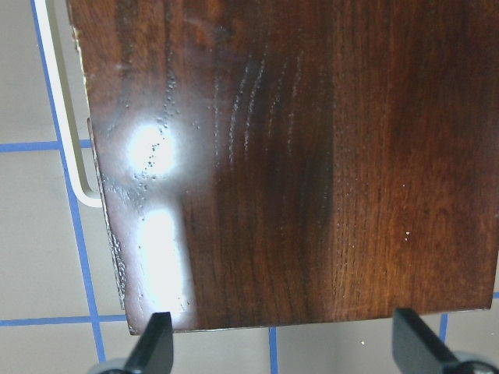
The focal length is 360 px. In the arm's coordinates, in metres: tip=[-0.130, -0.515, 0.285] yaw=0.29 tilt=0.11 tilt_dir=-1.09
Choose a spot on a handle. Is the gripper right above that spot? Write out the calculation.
Handle: at (45, 13)
Where the gripper would land: (268, 247)
Error right in the picture ≈ -0.149 m
Error up in the picture ≈ 0.158 m
Picture right, in the arm's axes = (cos(yaw), sin(yaw)) = (cos(0.29), sin(0.29)) = (0.958, 0.286)
Picture up, in the arm's axes = (-sin(yaw), cos(yaw)) = (-0.286, 0.958)
Move = error right * picture right + error up * picture up = -0.149 * (0.958, 0.286) + 0.158 * (-0.286, 0.958) = (-0.188, 0.109) m
Goal = tip + move = (-0.130, -0.515) + (-0.188, 0.109) = (-0.318, -0.406) m
Length of the move = sqrt((-0.188)^2 + 0.109^2) = 0.217 m
Lined up (within 0.02 m)? 0.217 >= 0.02, so no
